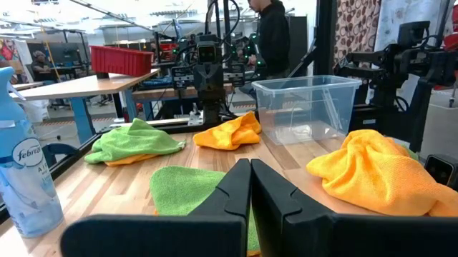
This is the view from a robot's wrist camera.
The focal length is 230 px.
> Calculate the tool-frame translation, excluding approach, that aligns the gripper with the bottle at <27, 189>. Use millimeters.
It's 301 millimeters to the left and 136 millimeters down.
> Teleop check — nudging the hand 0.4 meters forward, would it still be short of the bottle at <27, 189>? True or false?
False
